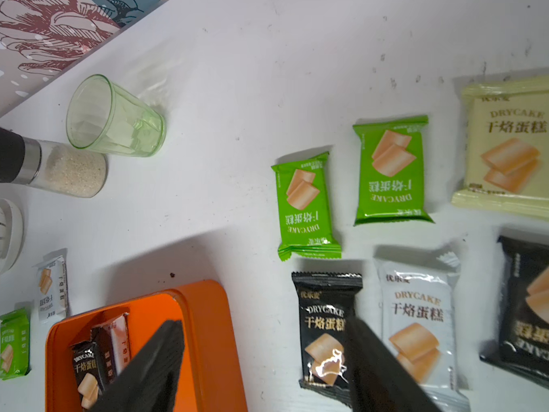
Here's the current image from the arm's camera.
Q: left or right for the box at (208,337)
A: From what I can see, left.
Q: Teleop check — nudging the hand 4cm forward, would it still be short of the box at (208,337)? True or false?
A: True
